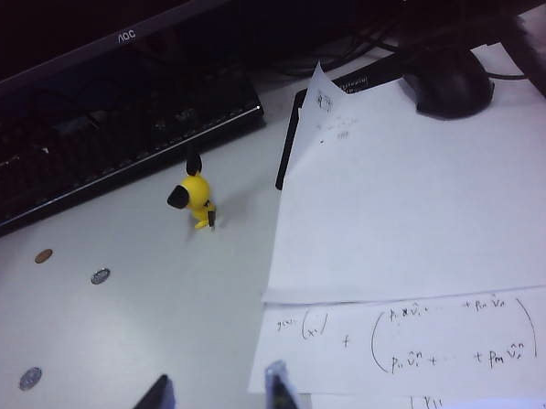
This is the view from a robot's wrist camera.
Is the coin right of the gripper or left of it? Left for the coin.
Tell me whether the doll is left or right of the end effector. Looks like left.
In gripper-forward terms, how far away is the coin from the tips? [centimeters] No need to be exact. 30 cm in the pointing direction.
